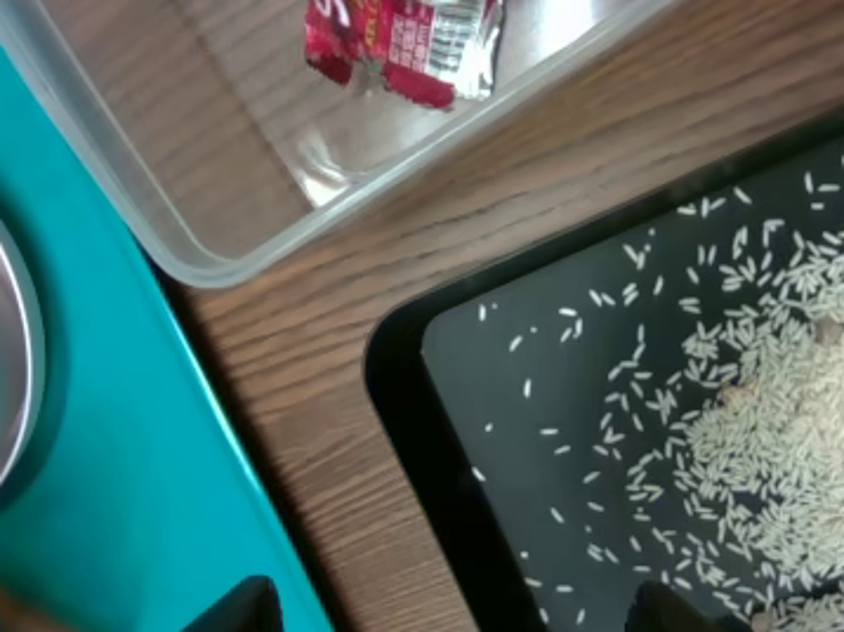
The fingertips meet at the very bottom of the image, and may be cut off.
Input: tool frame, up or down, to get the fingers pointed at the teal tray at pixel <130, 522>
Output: Down
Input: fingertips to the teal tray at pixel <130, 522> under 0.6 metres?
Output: Yes
